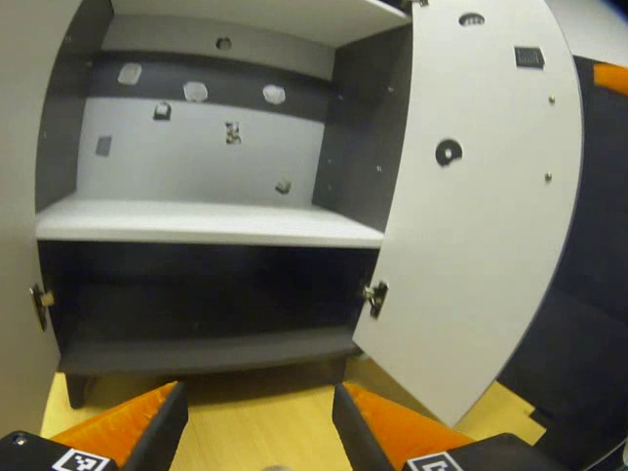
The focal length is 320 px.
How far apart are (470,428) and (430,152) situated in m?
0.52

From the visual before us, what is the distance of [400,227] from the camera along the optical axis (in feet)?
1.33

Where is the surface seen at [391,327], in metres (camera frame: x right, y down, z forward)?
(0.107, 0.136, 0.394)

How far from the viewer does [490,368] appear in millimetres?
260

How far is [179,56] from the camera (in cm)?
44.9

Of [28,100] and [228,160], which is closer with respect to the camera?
[28,100]

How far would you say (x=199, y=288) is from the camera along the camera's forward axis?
0.52 m

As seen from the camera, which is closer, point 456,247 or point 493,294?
point 493,294

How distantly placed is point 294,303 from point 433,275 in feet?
0.88

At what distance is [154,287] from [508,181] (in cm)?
55.1

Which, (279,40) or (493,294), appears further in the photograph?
(279,40)

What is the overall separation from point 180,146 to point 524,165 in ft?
1.74

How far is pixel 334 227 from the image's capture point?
1.401 ft

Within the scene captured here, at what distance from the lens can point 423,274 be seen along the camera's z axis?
14.26 inches

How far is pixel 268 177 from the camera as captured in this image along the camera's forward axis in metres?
0.60

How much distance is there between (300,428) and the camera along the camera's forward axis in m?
0.38

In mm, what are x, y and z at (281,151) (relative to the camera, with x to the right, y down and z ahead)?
(-61, -190, 597)

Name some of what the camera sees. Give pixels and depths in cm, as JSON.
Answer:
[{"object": "cabinet", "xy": [215, 221], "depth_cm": 34.7}, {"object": "table", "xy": [265, 427], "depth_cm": 36.8}]
